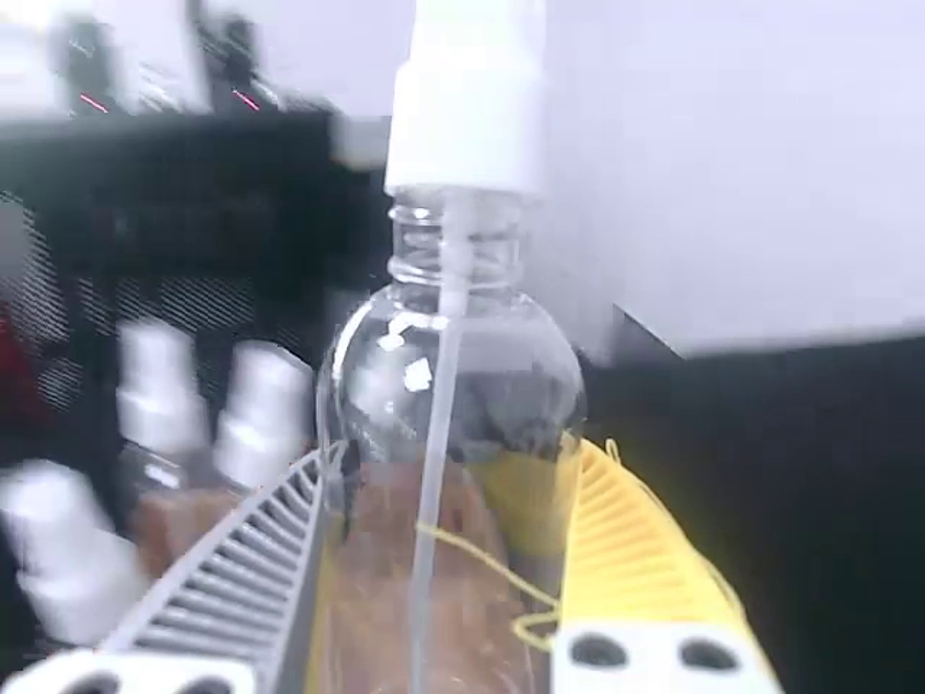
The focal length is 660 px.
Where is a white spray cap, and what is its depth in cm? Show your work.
Pixel: (467, 112)
Edge pixels: (395, 95), (542, 98)
Apparent size = √((542 − 395)² + (98 − 95)²) = 147 px
Physical size ≈ 2.0 cm
Depth = focal length × physical size ÷ apparent size = 660 × 2.0 ÷ 147 = 9.0 cm
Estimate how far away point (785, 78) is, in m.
0.865
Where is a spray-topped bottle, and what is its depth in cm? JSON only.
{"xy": [451, 386], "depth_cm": 9.2}
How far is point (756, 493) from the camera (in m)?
0.422
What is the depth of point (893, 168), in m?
0.743
